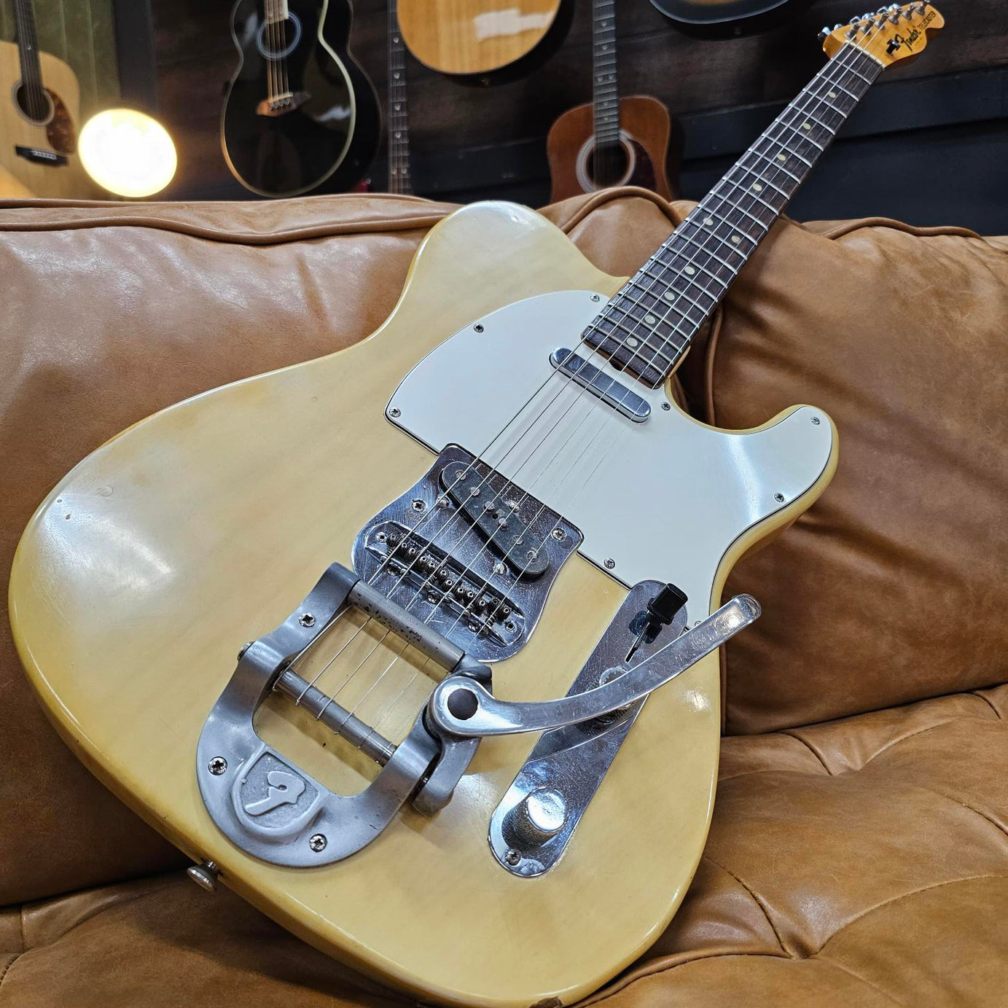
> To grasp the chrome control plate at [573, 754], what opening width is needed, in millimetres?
36 millimetres.
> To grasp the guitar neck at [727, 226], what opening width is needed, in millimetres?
48 millimetres.
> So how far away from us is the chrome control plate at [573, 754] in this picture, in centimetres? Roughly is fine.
60 centimetres.
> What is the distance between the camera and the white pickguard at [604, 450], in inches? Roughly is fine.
27 inches.
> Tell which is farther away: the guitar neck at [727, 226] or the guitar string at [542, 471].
The guitar neck.
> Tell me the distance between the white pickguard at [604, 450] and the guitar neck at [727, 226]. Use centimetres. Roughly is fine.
22 centimetres.
